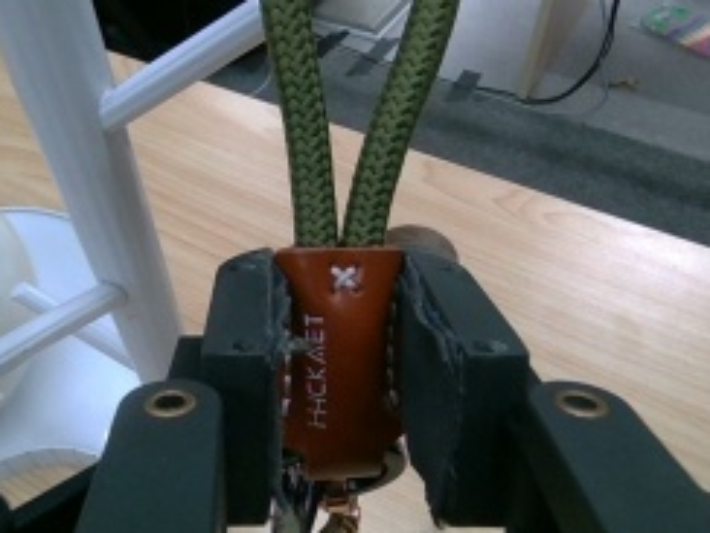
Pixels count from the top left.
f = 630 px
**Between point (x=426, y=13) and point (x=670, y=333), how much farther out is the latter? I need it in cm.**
Estimated 23.8 cm.

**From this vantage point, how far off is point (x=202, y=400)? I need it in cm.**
Maybe 6.8 cm.

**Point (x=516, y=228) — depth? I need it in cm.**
It's about 37.5 cm away.

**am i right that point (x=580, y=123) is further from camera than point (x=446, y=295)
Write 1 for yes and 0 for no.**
1

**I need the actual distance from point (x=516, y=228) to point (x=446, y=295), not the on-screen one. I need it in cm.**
The distance is about 29.7 cm.

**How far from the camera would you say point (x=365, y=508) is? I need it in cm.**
It's about 26.8 cm away.

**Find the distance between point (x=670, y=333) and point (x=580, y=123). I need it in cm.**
Roughly 128.5 cm in a straight line.

